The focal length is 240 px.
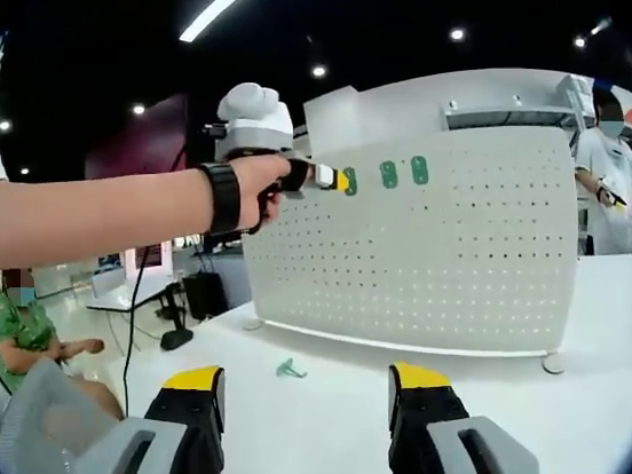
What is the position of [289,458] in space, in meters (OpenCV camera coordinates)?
(-0.028, 0.255, 0.190)

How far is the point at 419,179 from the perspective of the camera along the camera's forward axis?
0.35 m

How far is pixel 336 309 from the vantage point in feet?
1.56

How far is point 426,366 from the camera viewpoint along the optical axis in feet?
1.09

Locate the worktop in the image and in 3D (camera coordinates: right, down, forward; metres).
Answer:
(314, 431), at (0.001, 0.246, 0.236)

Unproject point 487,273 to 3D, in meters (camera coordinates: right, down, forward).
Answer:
(0.266, 0.050, 0.304)

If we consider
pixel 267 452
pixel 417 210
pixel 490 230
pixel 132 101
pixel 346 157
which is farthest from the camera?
pixel 132 101

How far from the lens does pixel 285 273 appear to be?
1.765 ft

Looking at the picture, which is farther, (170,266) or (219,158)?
(170,266)

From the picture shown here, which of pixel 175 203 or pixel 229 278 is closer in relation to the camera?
pixel 175 203

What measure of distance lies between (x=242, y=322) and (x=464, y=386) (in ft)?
1.88

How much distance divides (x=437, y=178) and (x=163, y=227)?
357 mm

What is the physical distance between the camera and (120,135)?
2.097 feet

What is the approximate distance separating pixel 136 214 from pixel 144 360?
50.4 centimetres

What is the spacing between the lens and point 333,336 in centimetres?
49.1

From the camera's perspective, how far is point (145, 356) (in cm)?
42.9

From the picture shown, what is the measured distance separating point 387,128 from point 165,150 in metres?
2.59

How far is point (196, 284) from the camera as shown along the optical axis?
2534 mm
